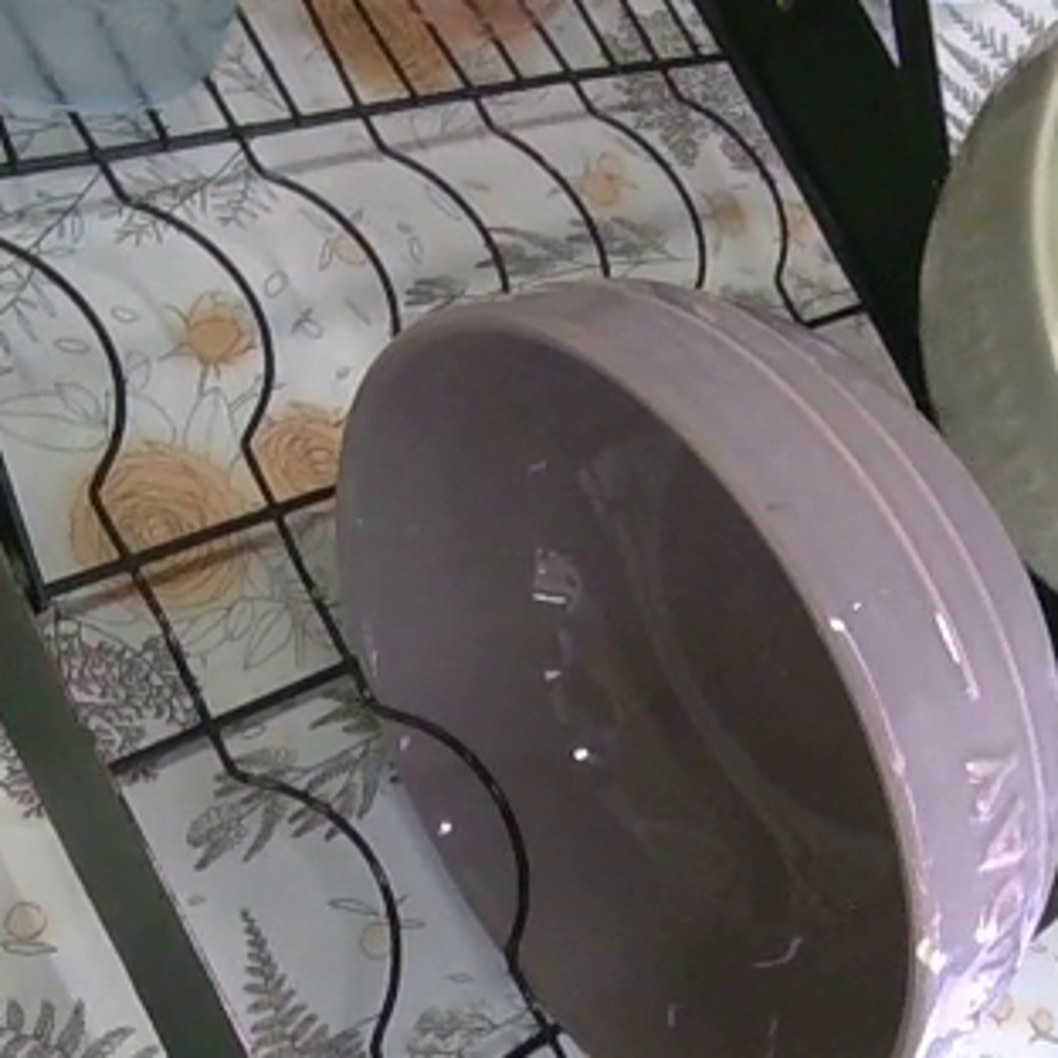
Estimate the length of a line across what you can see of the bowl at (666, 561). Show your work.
Physical size: about 13.1 cm
Opposite edges: (443, 314), (964, 1030)
Size in the image = sqrt((964 - 443)^2 + (1030 - 314)^2) = 885 px
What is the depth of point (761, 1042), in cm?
23.9
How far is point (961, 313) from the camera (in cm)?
27.3
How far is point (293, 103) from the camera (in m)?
0.349
